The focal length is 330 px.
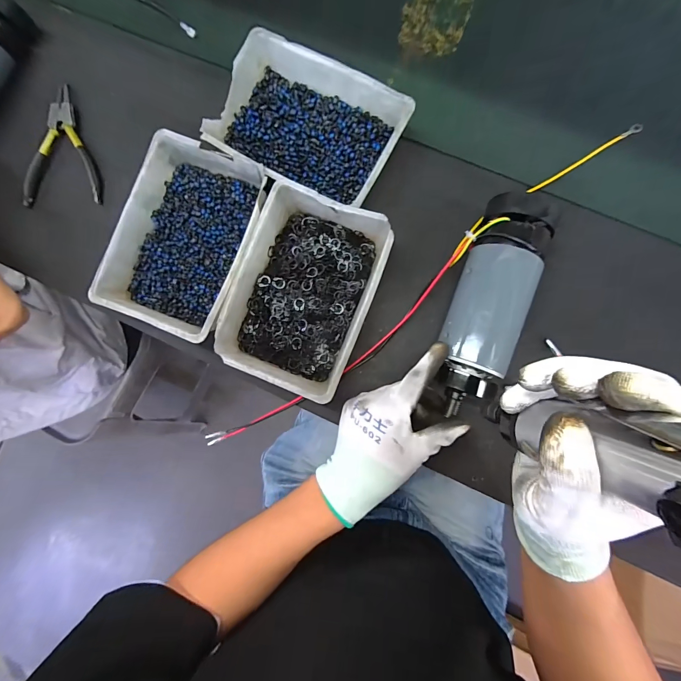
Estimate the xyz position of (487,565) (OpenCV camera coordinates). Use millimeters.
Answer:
(213, 326, 477)

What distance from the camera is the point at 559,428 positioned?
164mm

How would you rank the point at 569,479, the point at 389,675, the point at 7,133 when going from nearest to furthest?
the point at 569,479
the point at 389,675
the point at 7,133

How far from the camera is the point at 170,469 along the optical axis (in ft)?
4.467

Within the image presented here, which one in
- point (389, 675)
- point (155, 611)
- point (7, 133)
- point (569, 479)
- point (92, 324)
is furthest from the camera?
point (92, 324)

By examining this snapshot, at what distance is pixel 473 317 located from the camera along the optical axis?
330 millimetres

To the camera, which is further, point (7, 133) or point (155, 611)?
point (7, 133)

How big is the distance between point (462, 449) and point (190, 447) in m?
1.341

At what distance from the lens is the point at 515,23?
41.5cm

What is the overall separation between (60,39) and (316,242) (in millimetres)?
446

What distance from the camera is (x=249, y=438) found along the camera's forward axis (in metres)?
1.546

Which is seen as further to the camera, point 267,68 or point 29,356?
point 29,356

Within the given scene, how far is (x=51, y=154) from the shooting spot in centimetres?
42.6

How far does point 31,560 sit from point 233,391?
1.000 meters

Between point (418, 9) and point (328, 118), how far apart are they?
0.675 feet

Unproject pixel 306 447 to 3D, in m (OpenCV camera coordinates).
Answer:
(-0.054, 0.172, 0.529)

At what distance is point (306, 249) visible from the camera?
37.4 centimetres

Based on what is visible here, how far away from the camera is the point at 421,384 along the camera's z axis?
0.302m

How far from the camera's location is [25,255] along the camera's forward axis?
0.446 metres

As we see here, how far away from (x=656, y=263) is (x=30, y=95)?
2.705ft

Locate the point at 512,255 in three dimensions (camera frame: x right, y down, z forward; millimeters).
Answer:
(170, -83, 325)

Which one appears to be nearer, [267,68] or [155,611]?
[155,611]

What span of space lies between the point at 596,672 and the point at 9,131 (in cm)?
84.4
